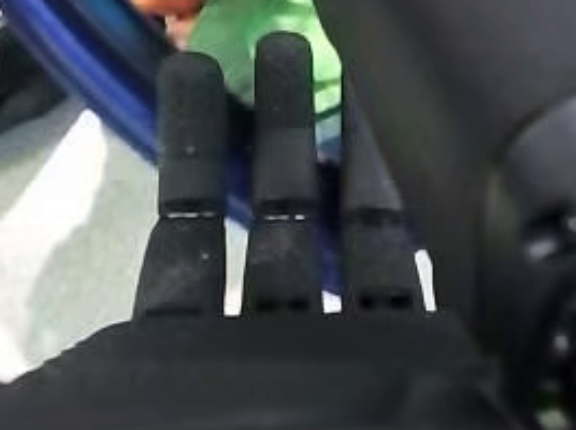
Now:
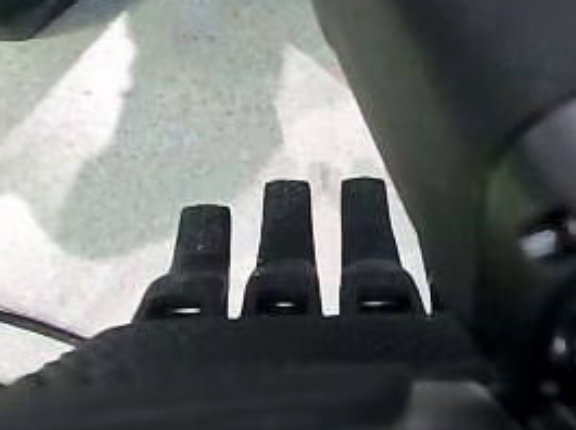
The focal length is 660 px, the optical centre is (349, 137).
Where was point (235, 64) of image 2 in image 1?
[139, 208]
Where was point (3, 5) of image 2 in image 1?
out of view
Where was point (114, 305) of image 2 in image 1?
out of view
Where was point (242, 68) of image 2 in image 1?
[145, 212]
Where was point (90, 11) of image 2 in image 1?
out of view
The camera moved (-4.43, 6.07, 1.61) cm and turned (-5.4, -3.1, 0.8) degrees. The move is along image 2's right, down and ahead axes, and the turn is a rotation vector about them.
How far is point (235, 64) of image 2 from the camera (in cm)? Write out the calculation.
Match in image 1: (139, 208)
Lens distortion: small
Without the rotation = (139, 208) rotated by (5.4, 3.1, -0.8) degrees = (179, 148)
Shift in y = 148 - 64 = 84 px
Pixels from centre = 148 - 137 = 11 px
Depth = (focal length * move down - pixels from centre * move ahead) / shift = (660 * 6.07 - 11 * 1.61) / 84 = (4006.2 - 17.71) / 84 = 3988.49 / 84 = 47.5 cm
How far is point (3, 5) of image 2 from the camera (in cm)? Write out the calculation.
Match in image 1: out of view, so can't triangulate
Depth by eye: about 40.7 cm
